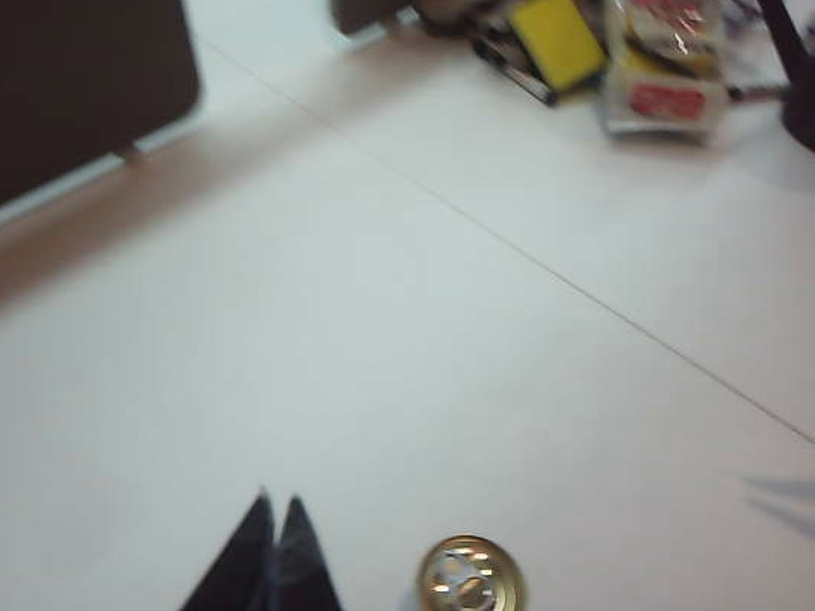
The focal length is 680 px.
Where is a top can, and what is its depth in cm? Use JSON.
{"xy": [471, 576], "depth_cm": 34.3}
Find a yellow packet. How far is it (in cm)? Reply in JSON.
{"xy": [558, 34], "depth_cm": 79.6}
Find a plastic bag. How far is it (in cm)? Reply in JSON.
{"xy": [664, 29], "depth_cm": 72.4}
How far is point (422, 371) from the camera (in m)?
0.554
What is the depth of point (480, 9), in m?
0.860
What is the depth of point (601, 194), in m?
0.693
